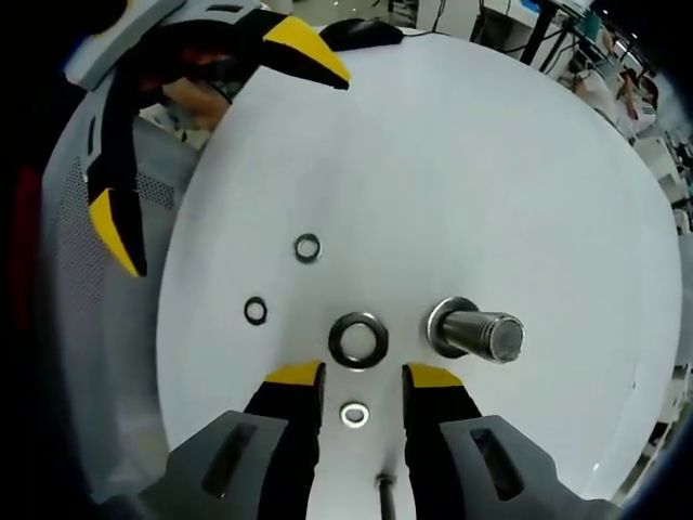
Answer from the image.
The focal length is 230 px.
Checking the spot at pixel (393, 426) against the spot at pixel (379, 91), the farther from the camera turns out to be the spot at pixel (379, 91).
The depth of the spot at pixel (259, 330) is 0.140 metres.
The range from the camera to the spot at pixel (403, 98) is 0.166 metres.
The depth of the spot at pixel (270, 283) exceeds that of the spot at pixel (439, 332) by 0.027 metres.
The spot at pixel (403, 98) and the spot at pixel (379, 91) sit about 0.023 metres from each other.
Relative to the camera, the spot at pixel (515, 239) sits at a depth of 0.138 metres.
